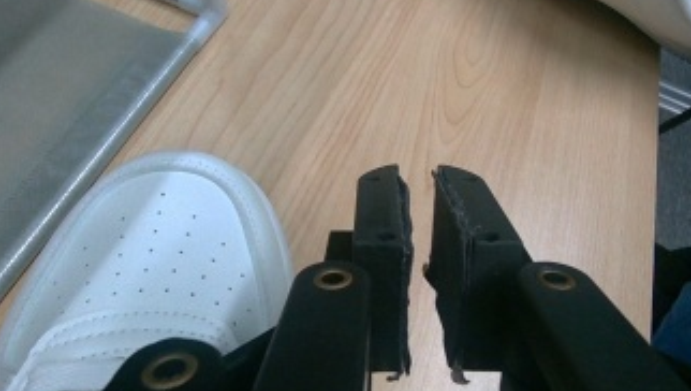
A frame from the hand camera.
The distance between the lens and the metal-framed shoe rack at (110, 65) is 255 millimetres.
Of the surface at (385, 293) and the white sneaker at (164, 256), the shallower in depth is the surface at (385, 293).
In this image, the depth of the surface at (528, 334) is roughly 66 millimetres.
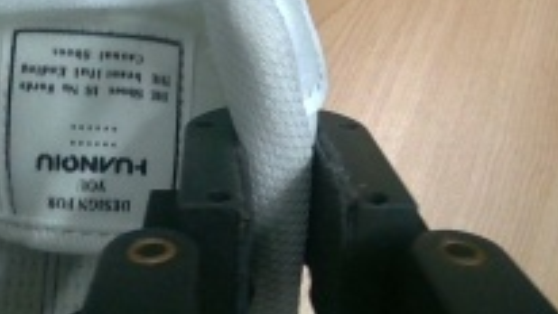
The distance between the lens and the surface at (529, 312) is 64 millimetres.
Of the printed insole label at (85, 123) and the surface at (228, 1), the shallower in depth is the surface at (228, 1).
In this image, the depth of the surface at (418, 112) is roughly 210 millimetres.
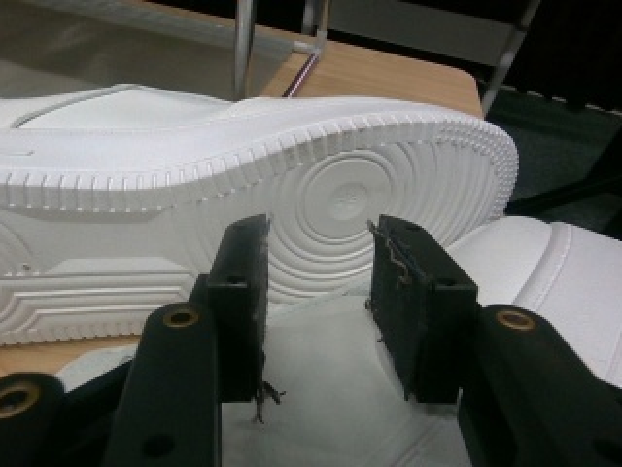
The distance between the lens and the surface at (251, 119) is 154 millimetres.
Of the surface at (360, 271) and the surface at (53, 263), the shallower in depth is the surface at (53, 263).
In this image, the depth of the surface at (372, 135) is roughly 150 millimetres.
